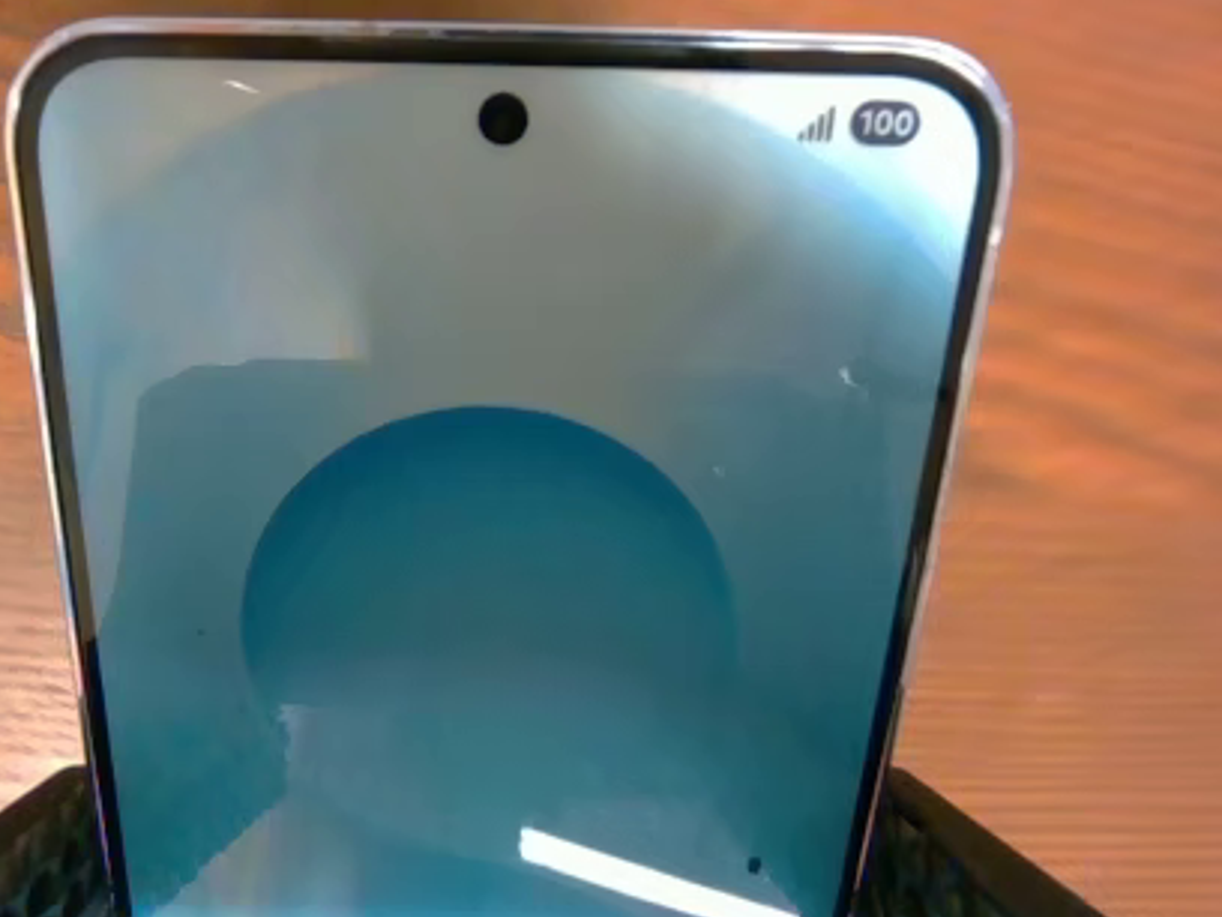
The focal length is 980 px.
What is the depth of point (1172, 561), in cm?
25.9
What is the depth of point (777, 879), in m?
0.09
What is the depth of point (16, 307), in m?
0.19
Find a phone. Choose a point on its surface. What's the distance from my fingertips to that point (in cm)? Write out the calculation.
Where the fingertips would meet: pixel (459, 831), depth: about 9.5 cm
Phone: pixel (504, 295), depth: about 7.1 cm
Forward = object depth - fingertip depth = 7.1 - 9.5 = -2.4 cm
Right of the fingertips: about 0.4 cm
Down from the fingertips: about -4.8 cm
Straight-line distance = sqrt(forward^2 + right^2 + down^2) = sqrt((-2.4)^2 + 0.4^2 + (-4.8)^2) = 5.4 cm
